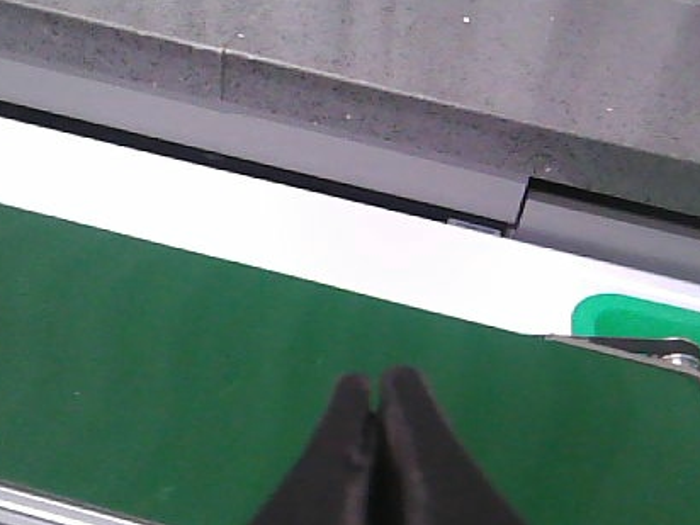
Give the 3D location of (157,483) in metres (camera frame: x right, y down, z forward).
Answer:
(-0.070, 0.080, 0.315)

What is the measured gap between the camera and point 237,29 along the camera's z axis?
589 mm

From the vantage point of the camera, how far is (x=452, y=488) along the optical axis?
0.265 ft

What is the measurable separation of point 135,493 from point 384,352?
12.6 cm

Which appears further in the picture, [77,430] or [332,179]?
[332,179]

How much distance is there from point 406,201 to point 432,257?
0.060 m

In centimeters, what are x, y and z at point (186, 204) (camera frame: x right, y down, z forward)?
(-11.2, -4.0, 57.5)

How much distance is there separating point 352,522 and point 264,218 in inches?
19.90

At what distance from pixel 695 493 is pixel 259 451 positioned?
0.177 metres

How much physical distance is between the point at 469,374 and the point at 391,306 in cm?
5.3

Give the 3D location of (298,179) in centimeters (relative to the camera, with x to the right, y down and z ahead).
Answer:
(-3.9, -6.2, 61.9)

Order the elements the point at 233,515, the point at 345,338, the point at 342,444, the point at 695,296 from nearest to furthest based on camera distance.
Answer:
the point at 342,444, the point at 233,515, the point at 345,338, the point at 695,296

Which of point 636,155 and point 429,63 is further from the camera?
point 429,63

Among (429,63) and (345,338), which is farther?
(429,63)

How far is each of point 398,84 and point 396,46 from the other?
0.220 ft

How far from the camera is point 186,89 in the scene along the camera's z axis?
57.8cm

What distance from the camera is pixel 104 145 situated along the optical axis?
2.028ft

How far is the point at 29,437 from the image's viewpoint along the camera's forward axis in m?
0.322

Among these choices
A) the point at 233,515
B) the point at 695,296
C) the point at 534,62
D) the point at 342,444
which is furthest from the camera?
the point at 534,62

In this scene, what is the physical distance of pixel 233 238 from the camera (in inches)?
21.82

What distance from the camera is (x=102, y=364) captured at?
1.166 ft

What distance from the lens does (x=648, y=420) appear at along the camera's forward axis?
374 mm

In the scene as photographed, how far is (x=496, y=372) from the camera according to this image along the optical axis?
0.385 m
